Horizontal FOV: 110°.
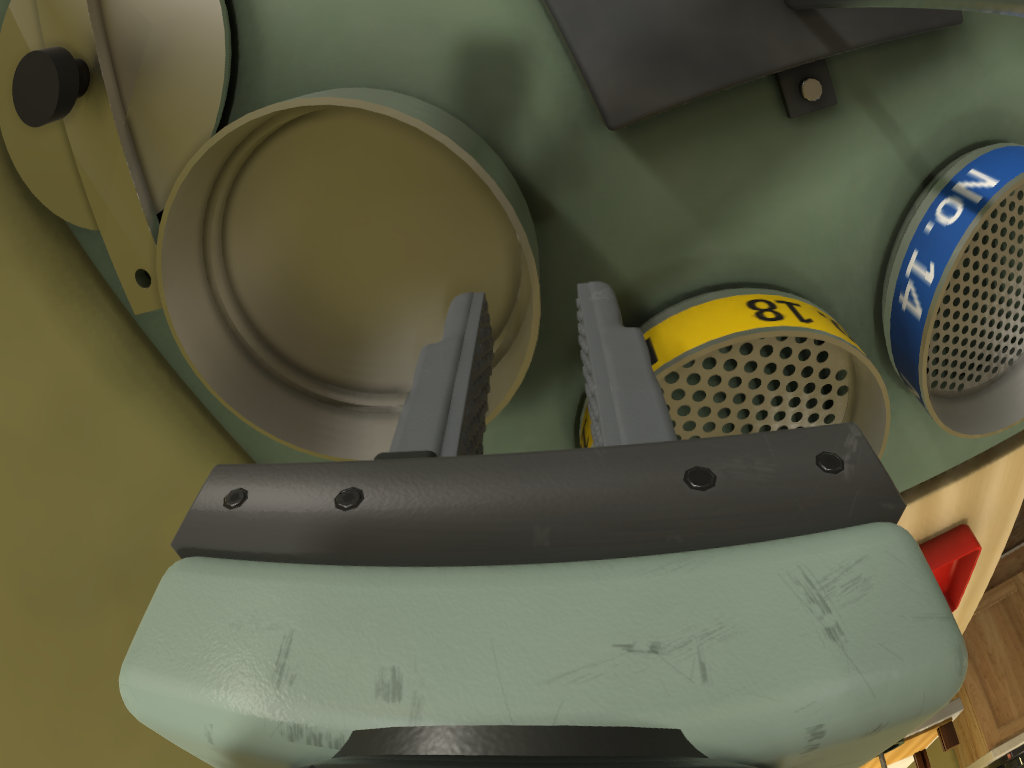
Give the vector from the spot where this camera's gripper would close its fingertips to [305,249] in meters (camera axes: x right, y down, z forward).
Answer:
(-0.096, -0.037, 0.052)

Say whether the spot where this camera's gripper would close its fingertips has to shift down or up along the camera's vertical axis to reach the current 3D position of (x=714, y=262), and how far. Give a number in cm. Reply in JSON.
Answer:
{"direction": "up", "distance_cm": 3.2}

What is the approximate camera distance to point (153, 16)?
0.14 m

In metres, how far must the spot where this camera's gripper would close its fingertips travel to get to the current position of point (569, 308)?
0.07

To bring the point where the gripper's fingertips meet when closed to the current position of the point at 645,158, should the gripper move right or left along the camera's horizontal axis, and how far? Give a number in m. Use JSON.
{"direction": "right", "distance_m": 0.045}

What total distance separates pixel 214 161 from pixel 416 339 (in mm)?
118

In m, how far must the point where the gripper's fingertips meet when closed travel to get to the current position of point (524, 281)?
0.05

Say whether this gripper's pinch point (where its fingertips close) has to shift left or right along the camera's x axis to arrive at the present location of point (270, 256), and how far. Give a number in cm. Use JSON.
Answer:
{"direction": "left", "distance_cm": 11.4}

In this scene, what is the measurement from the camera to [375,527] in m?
0.07

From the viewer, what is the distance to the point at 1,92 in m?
0.15

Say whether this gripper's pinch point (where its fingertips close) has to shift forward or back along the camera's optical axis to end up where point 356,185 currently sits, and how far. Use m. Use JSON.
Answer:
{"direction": "forward", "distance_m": 0.035}

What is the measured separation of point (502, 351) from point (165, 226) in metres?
0.15

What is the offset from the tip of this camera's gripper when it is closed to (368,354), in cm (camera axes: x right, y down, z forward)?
(-7.5, 0.7, 8.2)

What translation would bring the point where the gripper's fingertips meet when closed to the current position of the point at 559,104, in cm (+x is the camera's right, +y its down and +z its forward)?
(1.1, -8.4, 1.8)

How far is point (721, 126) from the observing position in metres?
0.18

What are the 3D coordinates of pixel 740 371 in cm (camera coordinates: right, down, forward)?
(10.6, -0.6, 23.2)

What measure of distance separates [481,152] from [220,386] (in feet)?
0.49

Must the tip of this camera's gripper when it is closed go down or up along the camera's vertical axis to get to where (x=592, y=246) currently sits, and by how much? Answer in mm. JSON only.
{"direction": "up", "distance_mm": 36}

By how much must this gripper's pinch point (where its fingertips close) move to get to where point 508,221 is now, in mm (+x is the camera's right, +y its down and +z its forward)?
(-8, -44, 43)

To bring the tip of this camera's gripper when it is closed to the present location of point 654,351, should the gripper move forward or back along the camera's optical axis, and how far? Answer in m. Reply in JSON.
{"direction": "forward", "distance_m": 0.043}
